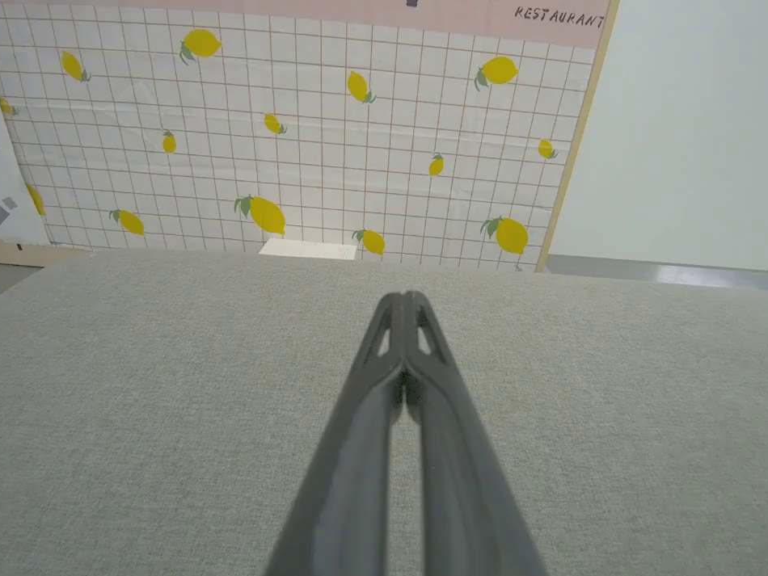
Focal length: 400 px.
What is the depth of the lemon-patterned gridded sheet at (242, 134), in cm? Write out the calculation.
True span ≈ 125.7 cm
Opposite edges: (8, 122), (568, 151)
Span in the image = √((568 - 8)² + (151 - 122)²) = 561 px
Distance from the camera = focal length × true span / span in the image = 400 × 125.7 / 561 = 89.6 cm
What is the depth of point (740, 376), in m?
0.319
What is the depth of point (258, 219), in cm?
97.4
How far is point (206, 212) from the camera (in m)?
0.966
